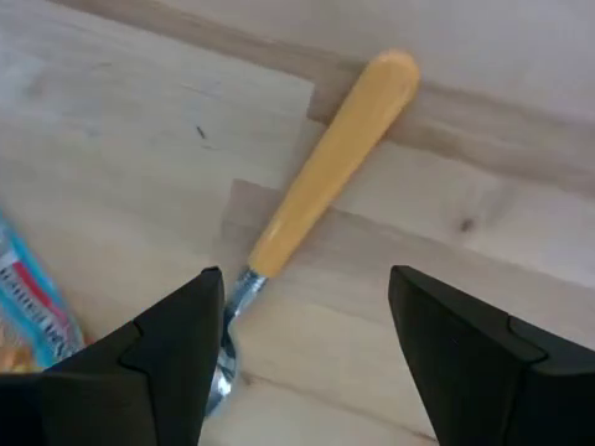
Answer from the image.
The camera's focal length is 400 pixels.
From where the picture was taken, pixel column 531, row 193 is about 6.2 inches away.
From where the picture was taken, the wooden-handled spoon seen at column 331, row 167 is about 6.0 inches away.
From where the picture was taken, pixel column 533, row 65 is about 5.7 inches away.
